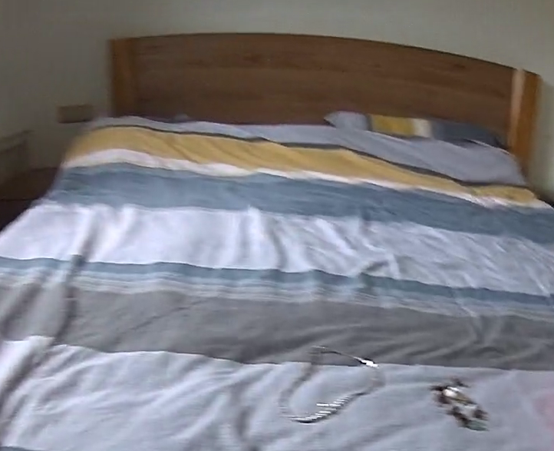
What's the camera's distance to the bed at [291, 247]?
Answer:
I'd estimate 0.92 m.
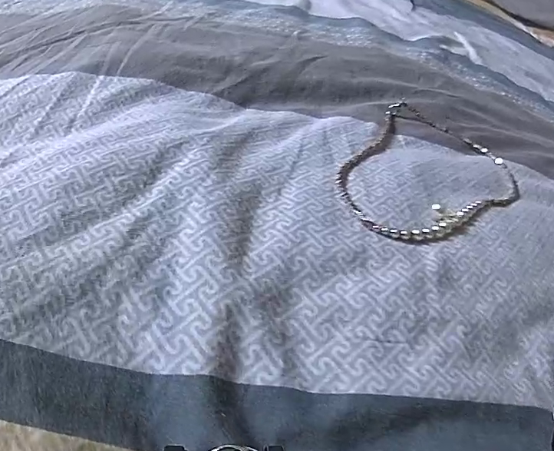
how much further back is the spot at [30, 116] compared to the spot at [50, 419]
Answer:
Looks like 0.11 m.
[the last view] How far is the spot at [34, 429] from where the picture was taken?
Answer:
Looks like 0.10 m.
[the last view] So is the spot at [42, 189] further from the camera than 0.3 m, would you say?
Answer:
no
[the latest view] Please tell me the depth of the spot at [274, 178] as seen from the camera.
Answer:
Looks like 0.21 m.
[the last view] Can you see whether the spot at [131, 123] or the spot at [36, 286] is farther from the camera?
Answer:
The more distant is the spot at [131, 123].
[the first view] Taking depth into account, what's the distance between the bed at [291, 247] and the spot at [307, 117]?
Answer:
I get 1.16 m.
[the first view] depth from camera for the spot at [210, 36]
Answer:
Somewhere near 1.88 m.
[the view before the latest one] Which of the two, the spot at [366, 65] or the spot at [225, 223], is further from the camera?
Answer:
The spot at [366, 65] is further.
